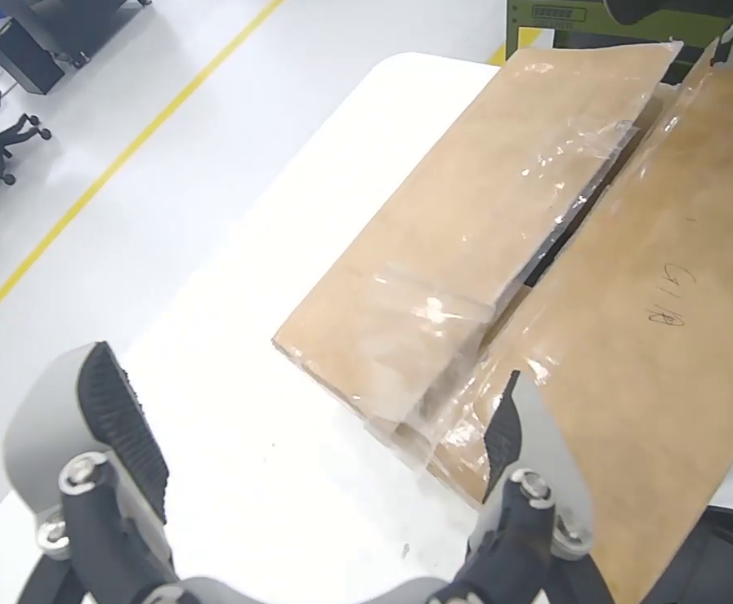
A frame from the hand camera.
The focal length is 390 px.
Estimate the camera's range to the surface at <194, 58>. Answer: It's roughly 89.7 inches from the lens.
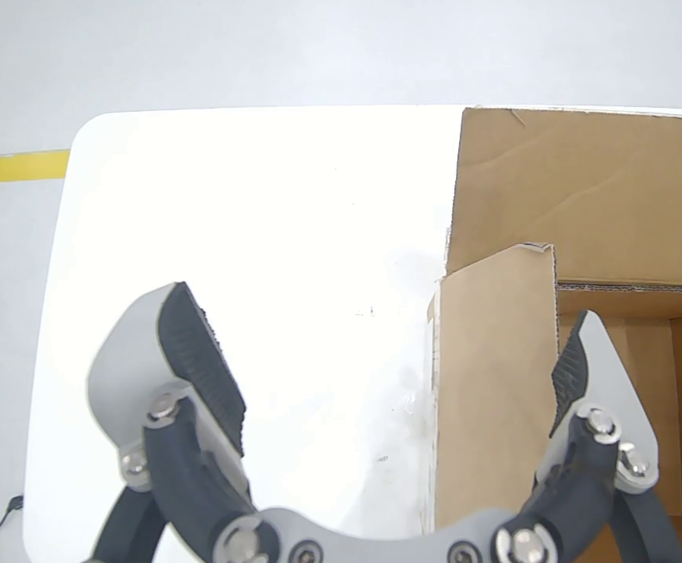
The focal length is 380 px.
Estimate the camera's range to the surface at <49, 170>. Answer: It's roughly 52.3 inches from the lens.
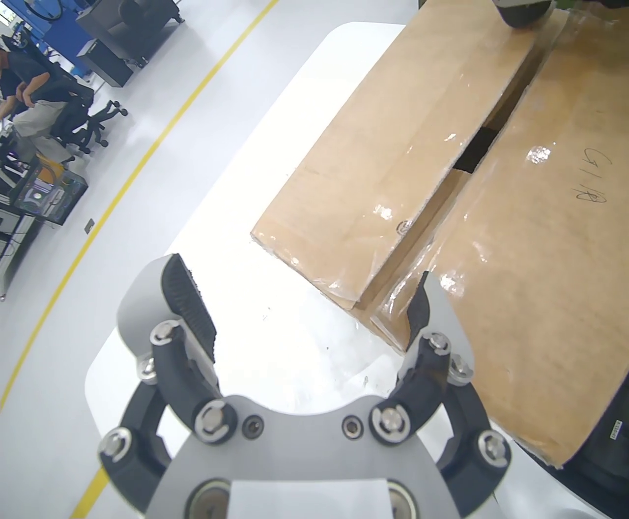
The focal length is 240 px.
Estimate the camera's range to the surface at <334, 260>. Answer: It's roughly 6.5 inches from the lens.
